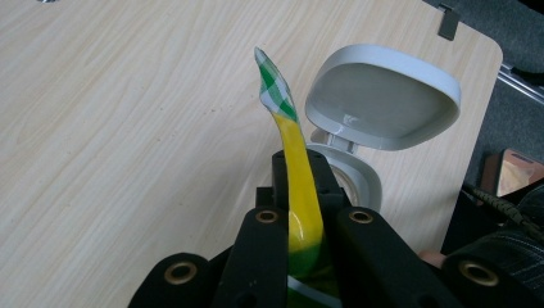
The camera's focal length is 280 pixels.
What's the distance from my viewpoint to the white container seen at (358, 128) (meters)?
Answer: Approximately 0.187 m.
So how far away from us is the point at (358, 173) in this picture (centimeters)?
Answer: The camera is 20.2 cm from the point at (358, 173).
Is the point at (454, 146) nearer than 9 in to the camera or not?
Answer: Nope.
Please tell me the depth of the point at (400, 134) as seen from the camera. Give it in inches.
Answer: Depth: 7.0 in.
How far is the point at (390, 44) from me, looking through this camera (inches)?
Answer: Roughly 13.7 in.
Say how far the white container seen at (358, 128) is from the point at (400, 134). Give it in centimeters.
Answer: About 2.6 cm, straight-line.
